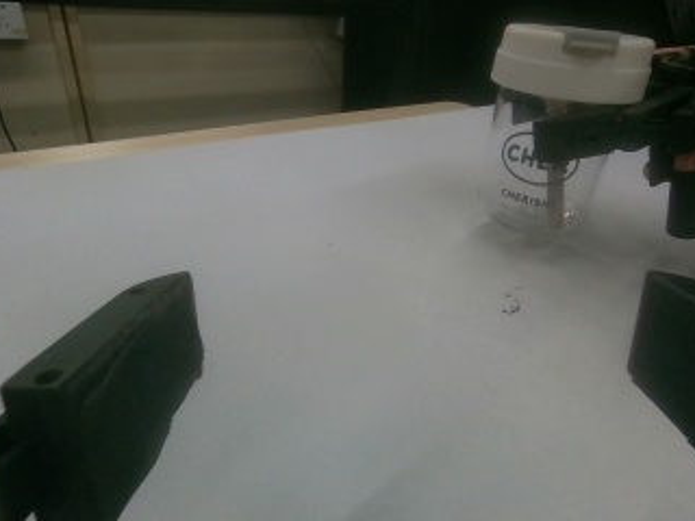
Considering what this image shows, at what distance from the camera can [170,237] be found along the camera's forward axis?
29.2cm

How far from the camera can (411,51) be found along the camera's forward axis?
135.9 cm

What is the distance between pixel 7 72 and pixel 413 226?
130.6 cm

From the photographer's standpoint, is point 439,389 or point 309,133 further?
point 309,133

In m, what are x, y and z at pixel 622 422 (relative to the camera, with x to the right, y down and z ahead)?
(0.114, 0.067, 0.190)

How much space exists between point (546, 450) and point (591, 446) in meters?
0.02

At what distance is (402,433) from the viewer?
0.18 meters

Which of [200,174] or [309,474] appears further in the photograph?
[200,174]

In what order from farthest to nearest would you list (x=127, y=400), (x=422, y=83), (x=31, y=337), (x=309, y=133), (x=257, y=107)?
(x=257, y=107)
(x=422, y=83)
(x=309, y=133)
(x=31, y=337)
(x=127, y=400)

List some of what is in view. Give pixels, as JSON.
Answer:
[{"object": "clear jar", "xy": [541, 172]}]

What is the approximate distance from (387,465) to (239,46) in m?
1.61

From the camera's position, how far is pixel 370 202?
35.5cm

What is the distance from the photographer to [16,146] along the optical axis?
126.6 cm

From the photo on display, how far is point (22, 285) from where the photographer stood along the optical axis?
243 millimetres

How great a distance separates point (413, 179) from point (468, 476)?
27.8cm

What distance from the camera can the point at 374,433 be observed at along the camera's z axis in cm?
17.9

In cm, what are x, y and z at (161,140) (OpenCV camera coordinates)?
(-19.0, -12.3, 49.0)

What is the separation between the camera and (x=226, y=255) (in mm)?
279
